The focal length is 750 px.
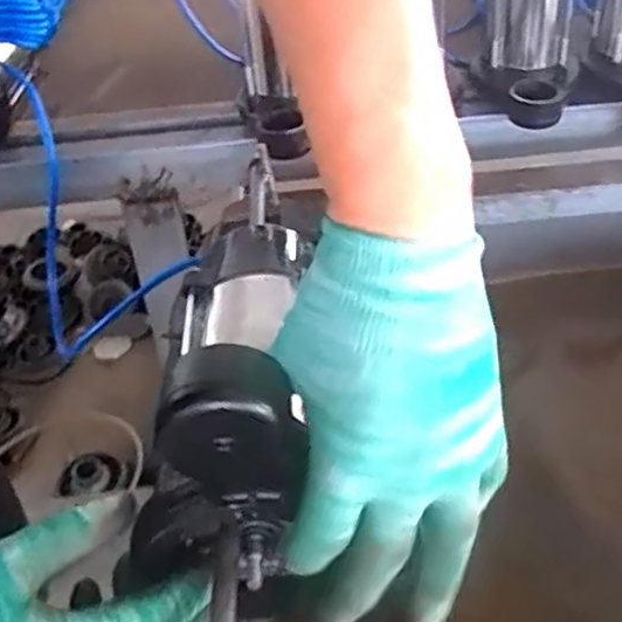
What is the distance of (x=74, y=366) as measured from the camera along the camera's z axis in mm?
1633

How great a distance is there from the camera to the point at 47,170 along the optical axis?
2.537ft

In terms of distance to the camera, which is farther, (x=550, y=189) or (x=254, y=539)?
(x=550, y=189)

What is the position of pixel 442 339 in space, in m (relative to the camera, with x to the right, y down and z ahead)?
(0.055, 0.010, 0.309)

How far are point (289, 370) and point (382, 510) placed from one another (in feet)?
0.225

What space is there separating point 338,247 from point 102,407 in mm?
1341

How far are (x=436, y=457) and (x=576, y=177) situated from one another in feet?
1.520

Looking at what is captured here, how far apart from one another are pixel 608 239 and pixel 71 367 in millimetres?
1220

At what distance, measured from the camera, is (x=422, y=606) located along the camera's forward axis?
0.340 m

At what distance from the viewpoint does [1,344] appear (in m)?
1.623

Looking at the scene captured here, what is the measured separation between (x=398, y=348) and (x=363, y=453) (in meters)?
0.042

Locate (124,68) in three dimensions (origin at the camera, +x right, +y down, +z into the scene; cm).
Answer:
(-28.2, -37.3, 111.7)

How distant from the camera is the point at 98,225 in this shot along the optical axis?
195.6 centimetres

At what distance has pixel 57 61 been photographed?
1120mm

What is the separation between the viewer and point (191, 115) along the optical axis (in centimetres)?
80.5

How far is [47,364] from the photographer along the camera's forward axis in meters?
1.623

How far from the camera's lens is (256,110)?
75.9cm

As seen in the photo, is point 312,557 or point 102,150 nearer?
point 312,557

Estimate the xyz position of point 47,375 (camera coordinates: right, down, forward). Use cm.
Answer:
(-54.0, 12.3, 160.9)

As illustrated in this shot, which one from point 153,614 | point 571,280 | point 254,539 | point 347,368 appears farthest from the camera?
point 571,280

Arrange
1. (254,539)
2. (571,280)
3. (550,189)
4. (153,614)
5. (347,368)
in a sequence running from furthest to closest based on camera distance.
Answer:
(571,280) > (550,189) > (254,539) > (153,614) > (347,368)

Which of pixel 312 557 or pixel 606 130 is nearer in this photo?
pixel 312 557

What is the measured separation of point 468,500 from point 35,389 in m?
1.417
